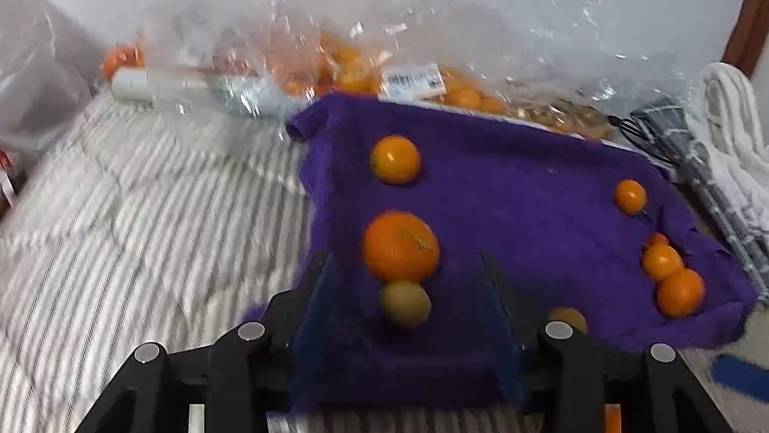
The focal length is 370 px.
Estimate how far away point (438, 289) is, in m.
0.197
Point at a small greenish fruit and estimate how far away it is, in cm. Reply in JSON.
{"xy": [406, 303], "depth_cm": 16.3}
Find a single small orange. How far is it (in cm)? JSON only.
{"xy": [630, 196], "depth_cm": 29.1}
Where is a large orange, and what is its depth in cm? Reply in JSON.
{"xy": [402, 246], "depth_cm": 17.9}
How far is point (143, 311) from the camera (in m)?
0.140
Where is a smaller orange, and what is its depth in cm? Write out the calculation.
Position in the image: (396, 160)
Endpoints: (370, 160), (421, 160)
Apparent size = 421 − 370 = 51 px
Real size ≈ 3.5 cm
Distance from the camera = focal length × real size / apparent size = 370 × 3.5 / 51 = 25.4 cm
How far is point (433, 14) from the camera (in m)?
0.354
